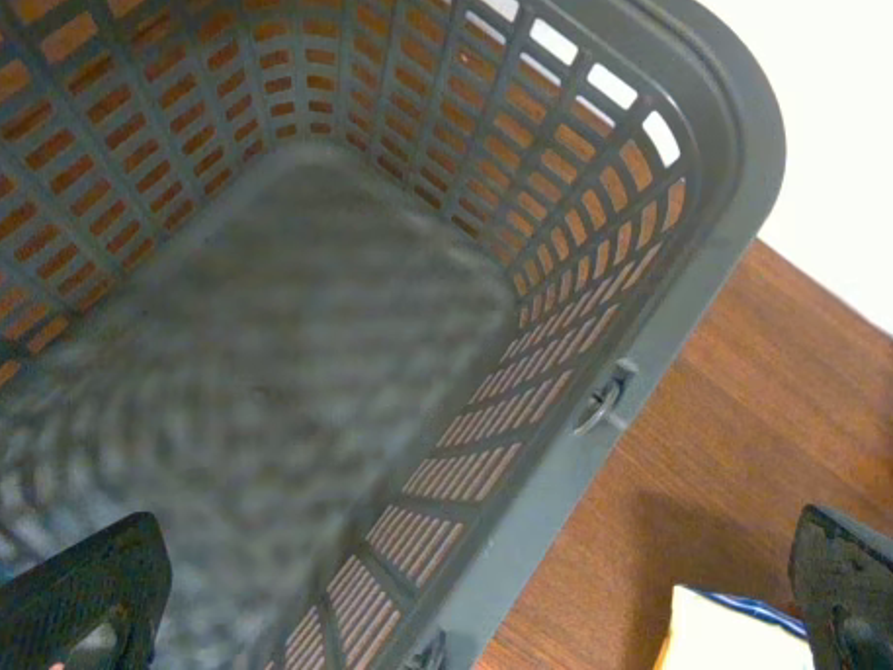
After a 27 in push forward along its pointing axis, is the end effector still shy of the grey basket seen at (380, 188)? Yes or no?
no
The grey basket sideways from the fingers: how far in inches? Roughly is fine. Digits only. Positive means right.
-3
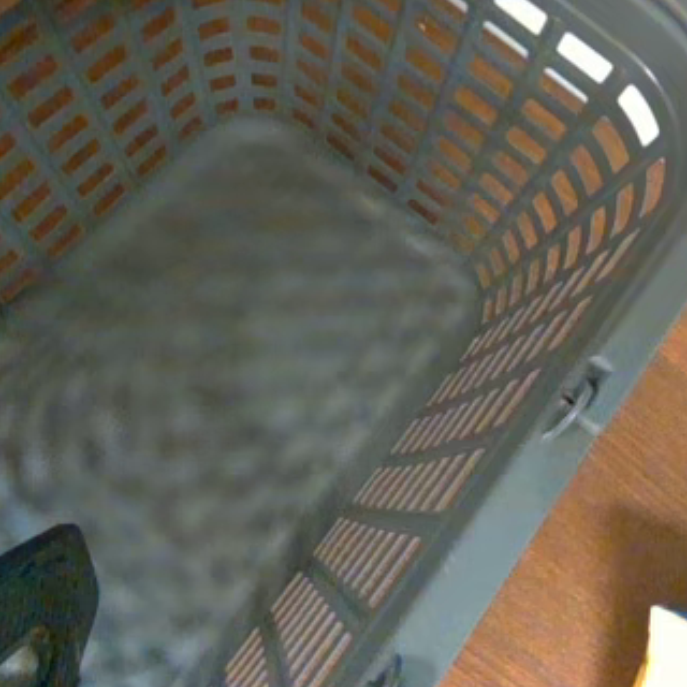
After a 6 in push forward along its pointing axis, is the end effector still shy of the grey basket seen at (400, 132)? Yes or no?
yes
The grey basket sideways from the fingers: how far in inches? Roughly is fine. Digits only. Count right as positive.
-1
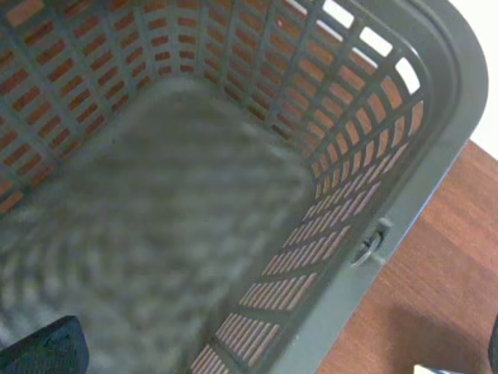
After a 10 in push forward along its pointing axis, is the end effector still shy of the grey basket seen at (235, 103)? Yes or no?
yes
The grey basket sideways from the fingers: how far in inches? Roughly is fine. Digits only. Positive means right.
-3
